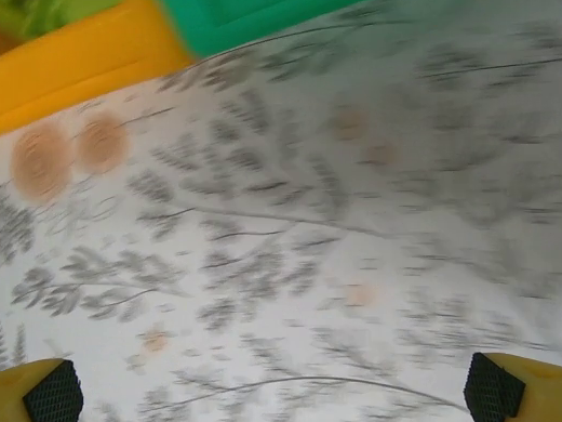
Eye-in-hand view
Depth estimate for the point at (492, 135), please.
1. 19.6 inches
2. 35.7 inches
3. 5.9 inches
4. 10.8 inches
3.

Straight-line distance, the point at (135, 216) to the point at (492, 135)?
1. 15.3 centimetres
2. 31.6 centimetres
1.

